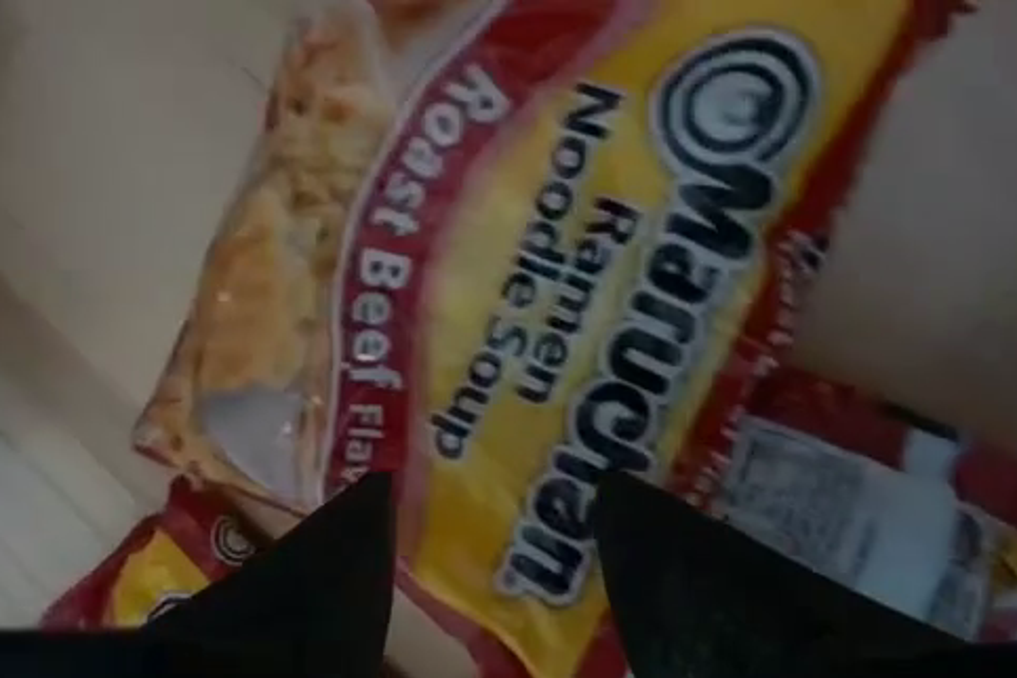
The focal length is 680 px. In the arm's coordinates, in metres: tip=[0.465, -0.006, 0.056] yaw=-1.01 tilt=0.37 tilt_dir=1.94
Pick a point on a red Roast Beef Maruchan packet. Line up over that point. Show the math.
Red Roast Beef Maruchan packet: at (550, 316)
Where the gripper would land: (529, 474)
Gap right in the image ≈ 0.001 m
Gap up in the image ≈ 0.026 m
Image right, in the arm's axes = (cos(yaw), sin(yaw)) = (cos(-1.01), sin(-1.01)) = (0.532, -0.847)
Image up, in the arm's axes = (-sin(yaw), cos(yaw)) = (0.847, 0.532)
Move = gap right × image right + gap up × image up = 0.001 × (0.532, -0.847) + 0.026 × (0.847, 0.532) = (0.023, 0.013) m
New position = tip + move = (0.465, -0.006) + (0.023, 0.013) = (0.488, 0.007) m
Distance to move = √(0.023² + 0.013²) = 0.026 m
Lined up before the move (within 0.02 m)? 0.026 ≥ 0.02, so no
